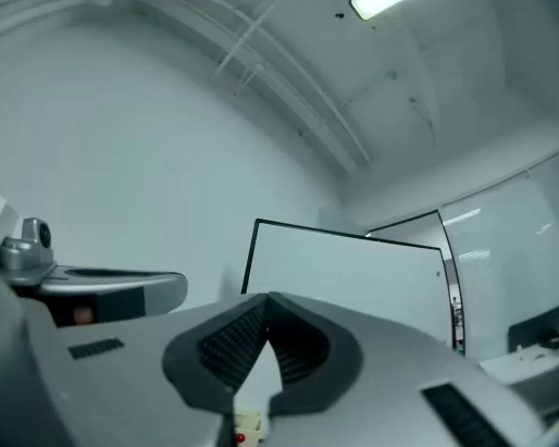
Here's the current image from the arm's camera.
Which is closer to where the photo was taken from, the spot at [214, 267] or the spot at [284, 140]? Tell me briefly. Closer: the spot at [214, 267]
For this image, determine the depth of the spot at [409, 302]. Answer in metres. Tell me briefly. Roughly 0.663 meters.
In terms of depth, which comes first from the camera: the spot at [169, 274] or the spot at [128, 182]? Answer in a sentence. The spot at [169, 274] is nearer the lens.
